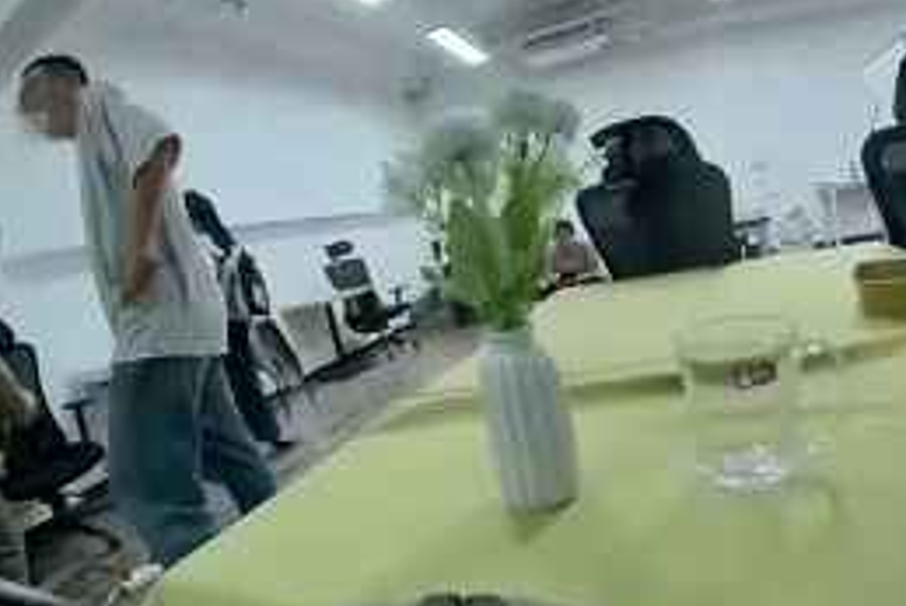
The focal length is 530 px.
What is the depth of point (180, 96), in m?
3.462
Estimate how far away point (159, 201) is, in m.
1.163
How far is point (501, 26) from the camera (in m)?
5.365
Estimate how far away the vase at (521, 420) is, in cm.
35.3
